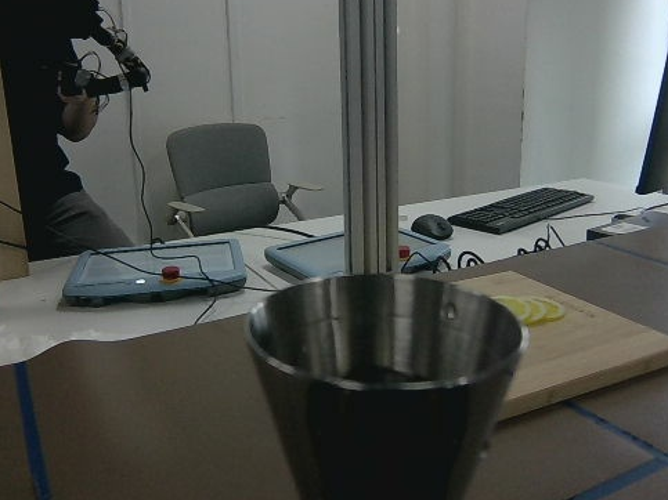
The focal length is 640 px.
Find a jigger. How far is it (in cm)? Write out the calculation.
Position in the image: (371, 406)
Endpoints: (267, 399), (502, 399)
Apparent size = 502 - 267 = 235 px
Physical size: about 7.5 cm
Distance = focal length * physical size / apparent size = 640 * 7.5 / 235 = 20.4 cm
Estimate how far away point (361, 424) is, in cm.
19.1
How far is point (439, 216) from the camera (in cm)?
154.5
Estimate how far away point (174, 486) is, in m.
0.441
